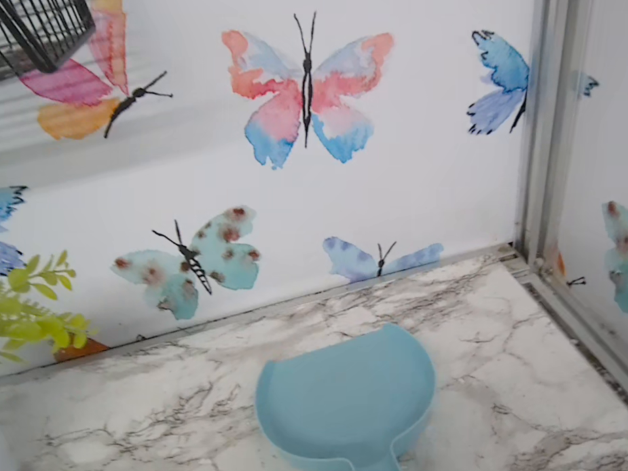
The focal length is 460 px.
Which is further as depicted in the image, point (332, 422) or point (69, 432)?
point (69, 432)

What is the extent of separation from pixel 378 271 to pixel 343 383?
17.6cm

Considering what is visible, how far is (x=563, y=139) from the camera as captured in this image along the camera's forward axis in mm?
440

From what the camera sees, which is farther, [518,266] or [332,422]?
[518,266]

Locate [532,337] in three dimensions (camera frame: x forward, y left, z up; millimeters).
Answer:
(383, -191, -84)

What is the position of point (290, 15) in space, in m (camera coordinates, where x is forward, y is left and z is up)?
(0.394, 0.018, 0.165)

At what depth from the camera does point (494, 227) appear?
51.6 cm

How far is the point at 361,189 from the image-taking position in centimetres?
47.2

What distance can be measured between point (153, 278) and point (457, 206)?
33.0cm

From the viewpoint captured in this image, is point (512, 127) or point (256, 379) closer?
point (256, 379)

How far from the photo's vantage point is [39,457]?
374 mm

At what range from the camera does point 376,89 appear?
0.43 metres

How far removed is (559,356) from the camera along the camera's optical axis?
14.31 inches

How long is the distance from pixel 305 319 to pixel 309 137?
0.540ft

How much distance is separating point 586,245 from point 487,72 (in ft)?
0.60

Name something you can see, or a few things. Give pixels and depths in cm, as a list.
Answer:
- blue scoop [343, 405]: 34.7 cm

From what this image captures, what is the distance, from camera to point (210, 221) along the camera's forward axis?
1.513ft

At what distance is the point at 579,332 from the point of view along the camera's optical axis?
0.39 meters
